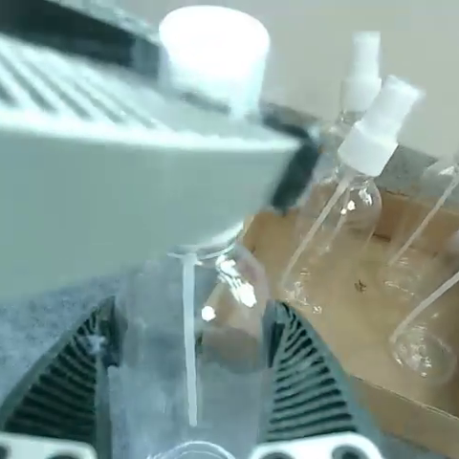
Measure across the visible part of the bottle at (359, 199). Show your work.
Physical size ≈ 3.1 cm
Edges: (327, 179), (379, 211)
Size in pixels = √((379 - 327)² + (211 - 179)²) = 61 px
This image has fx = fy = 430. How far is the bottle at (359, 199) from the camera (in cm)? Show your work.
Depth = focal length × physical size / size in pixels = 430 × 3.1 / 61 = 21.9 cm
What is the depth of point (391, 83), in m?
0.188
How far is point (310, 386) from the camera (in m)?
0.091
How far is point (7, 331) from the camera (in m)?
0.250
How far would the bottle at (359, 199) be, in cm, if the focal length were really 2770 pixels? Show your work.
Depth = focal length × physical size / size in pixels = 2770 × 3.1 / 61 = 140.8 cm
